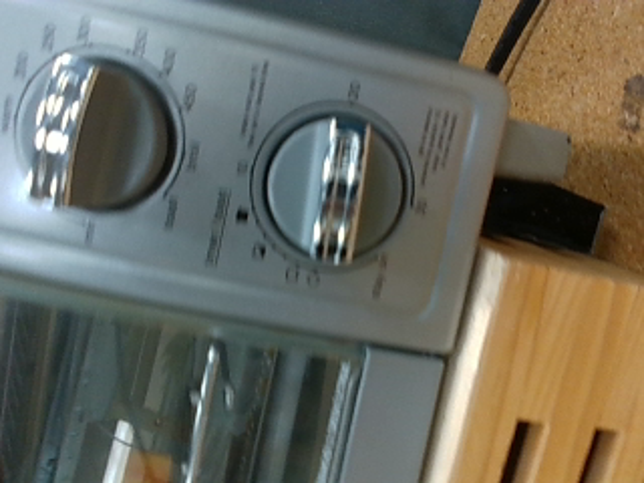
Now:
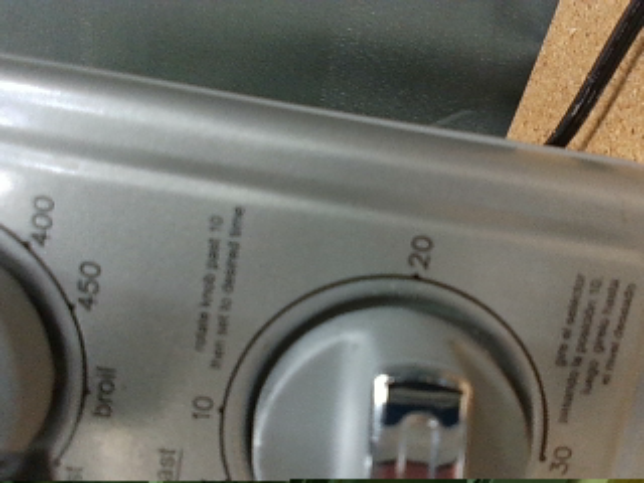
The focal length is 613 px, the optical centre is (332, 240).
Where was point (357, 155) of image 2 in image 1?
[325, 40]
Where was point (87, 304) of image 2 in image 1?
[188, 107]
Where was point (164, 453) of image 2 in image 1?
[221, 190]
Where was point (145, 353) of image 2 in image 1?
[215, 134]
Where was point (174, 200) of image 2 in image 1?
[235, 55]
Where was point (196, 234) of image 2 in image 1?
[244, 73]
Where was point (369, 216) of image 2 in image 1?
[329, 70]
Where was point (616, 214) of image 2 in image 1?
[448, 78]
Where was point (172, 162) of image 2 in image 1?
[235, 36]
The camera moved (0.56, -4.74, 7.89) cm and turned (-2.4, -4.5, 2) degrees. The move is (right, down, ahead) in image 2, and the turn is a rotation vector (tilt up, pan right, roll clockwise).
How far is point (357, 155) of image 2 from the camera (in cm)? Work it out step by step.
In image 1: (325, 40)
Lens distortion: small
Without the rotation = (325, 40) rotated by (2.4, 4.5, -2) degrees = (366, 10)
Disparity in y = 10 - 155 = -145 px
Pixels from centre = 10 - 240 = -230 px
Depth = (focal length * move down - pixels from centre * move ahead) / disparity = (613 * (-4.74) - (-230) * 7.89) / (-145) = (-2905.62 - (-1814.7)) / (-145) = -1090.92 / (-145) = 7.5 cm
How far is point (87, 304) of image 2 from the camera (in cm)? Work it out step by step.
In image 1: (188, 107)
Lens distortion: small
Without the rotation = (188, 107) rotated by (2.4, 4.5, -2) degrees = (232, 86)
Disparity in y = 86 - 304 = -218 px
Pixels from centre = 86 - 240 = -154 px
Depth = (focal length * move down - pixels from centre * move ahead) / disparity = (613 * (-4.74) - (-154) * 7.89) / (-218) = (-2905.62 - (-1215.06)) / (-218) = -1690.56 / (-218) = 7.8 cm
